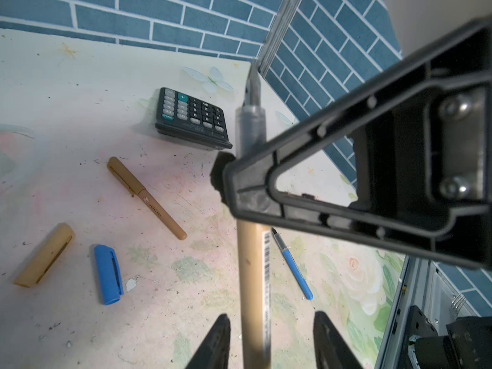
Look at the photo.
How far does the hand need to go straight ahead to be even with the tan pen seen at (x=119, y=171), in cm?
20.1
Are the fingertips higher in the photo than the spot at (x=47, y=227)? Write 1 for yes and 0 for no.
0
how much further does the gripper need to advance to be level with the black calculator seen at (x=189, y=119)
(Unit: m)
0.325
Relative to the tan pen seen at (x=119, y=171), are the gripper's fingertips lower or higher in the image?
lower
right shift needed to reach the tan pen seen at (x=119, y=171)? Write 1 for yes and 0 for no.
0
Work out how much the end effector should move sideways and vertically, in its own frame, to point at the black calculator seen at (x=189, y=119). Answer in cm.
left by 13.8 / up by 4.5
